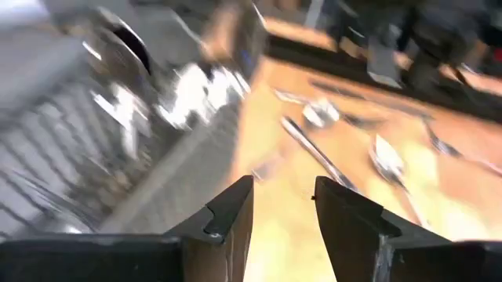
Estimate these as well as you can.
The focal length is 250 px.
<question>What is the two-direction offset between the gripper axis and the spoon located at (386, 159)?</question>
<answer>right: 173 millimeters, down: 85 millimeters</answer>
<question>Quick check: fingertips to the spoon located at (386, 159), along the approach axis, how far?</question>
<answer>226 millimeters</answer>
